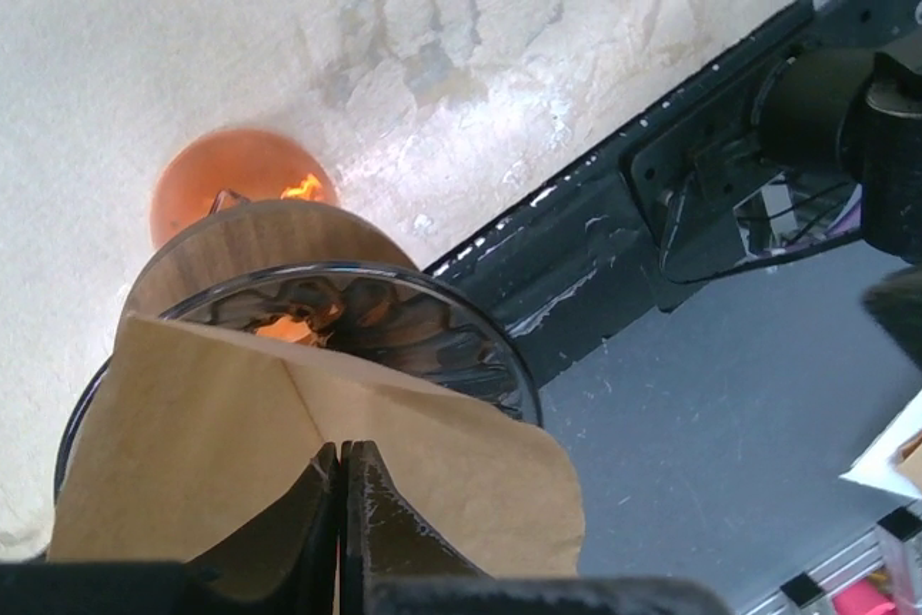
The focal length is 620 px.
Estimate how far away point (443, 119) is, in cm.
30.6
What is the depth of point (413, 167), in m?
0.313
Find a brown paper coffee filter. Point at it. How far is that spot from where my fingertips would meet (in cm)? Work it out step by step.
Where the fingertips would meet: at (352, 452), depth: about 14.8 cm
Brown paper coffee filter: at (221, 405), depth: about 11.3 cm
Ahead = object depth - fingertip depth = 11.3 - 14.8 = -3.5 cm
Right of the fingertips: about -2.2 cm
Down from the fingertips: about -1.4 cm
Total distance = sqrt(ahead^2 + right^2 + down^2) = sqrt((-3.5)^2 + (-2.2)^2 + (-1.4)^2) = 4.4 cm
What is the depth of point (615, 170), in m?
0.343
